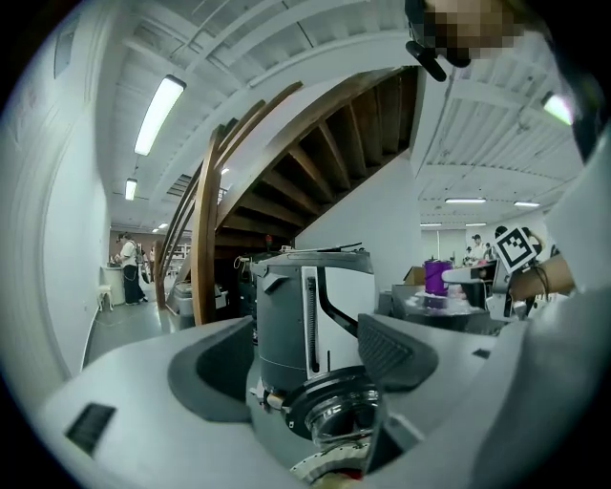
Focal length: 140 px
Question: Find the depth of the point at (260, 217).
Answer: Looks like 151.4cm.

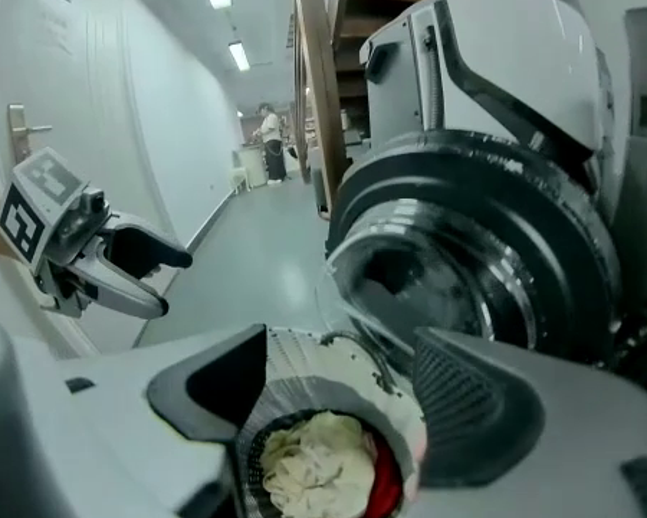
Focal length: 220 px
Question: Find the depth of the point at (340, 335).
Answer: Looks like 31.5cm.

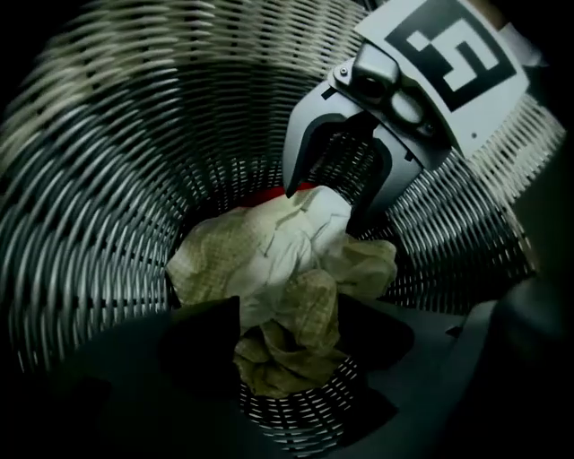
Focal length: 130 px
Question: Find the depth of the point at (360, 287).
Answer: Looks like 16.9cm.

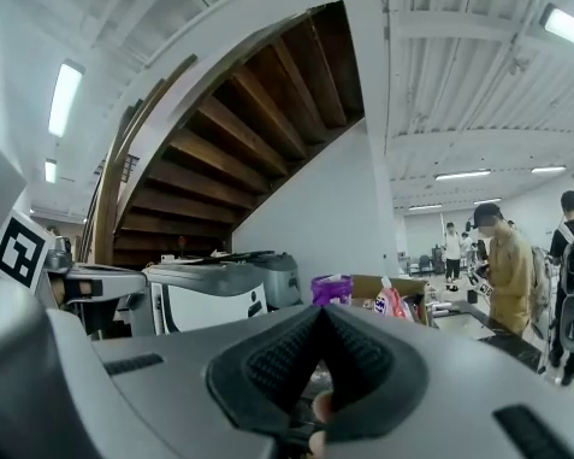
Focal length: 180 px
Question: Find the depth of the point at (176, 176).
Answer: Looks like 123.0cm.

